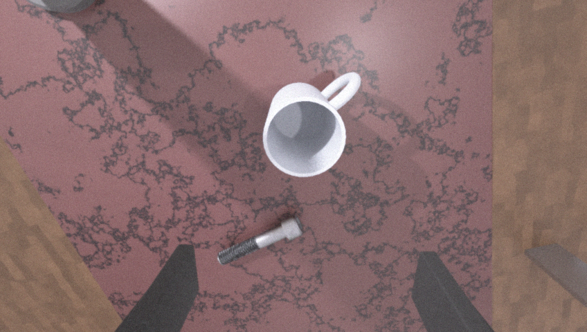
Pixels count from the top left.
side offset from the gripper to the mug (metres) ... right 0.005
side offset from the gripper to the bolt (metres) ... left 0.051
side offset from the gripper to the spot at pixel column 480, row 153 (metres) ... right 0.227
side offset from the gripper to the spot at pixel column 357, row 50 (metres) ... right 0.059
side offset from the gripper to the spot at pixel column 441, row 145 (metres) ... right 0.175
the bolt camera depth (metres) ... 0.384
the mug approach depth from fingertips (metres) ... 0.268
